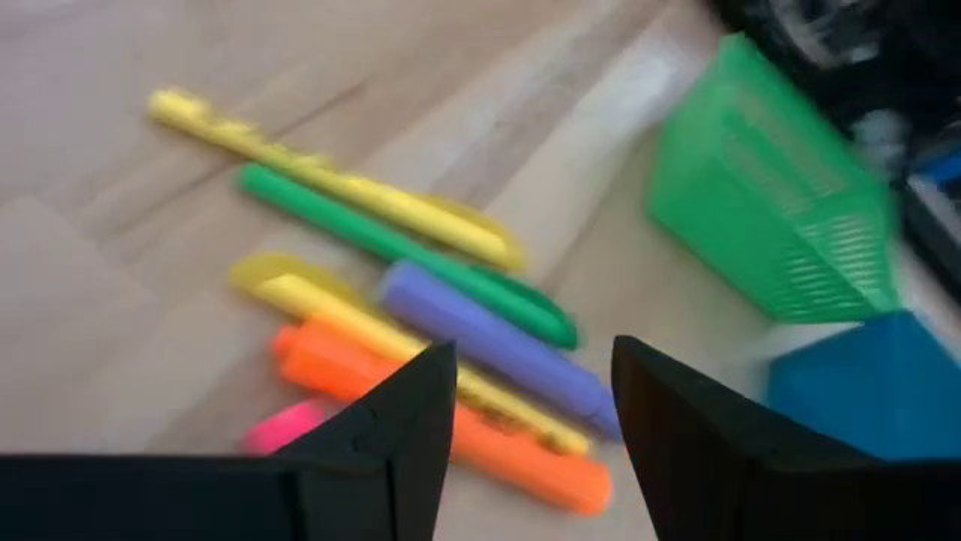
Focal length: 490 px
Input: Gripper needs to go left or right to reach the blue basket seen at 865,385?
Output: Right.
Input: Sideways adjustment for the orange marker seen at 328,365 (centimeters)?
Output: 5.4 centimeters to the left.
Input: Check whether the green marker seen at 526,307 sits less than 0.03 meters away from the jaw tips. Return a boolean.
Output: False
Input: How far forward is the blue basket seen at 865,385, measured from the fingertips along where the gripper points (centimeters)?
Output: About 9.0 centimeters.
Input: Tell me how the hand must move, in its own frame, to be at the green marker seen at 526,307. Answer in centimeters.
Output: 0.6 centimeters to the right; 2.3 centimeters down; 7.5 centimeters forward.
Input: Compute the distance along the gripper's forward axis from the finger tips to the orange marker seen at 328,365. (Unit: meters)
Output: About 0.025 meters.
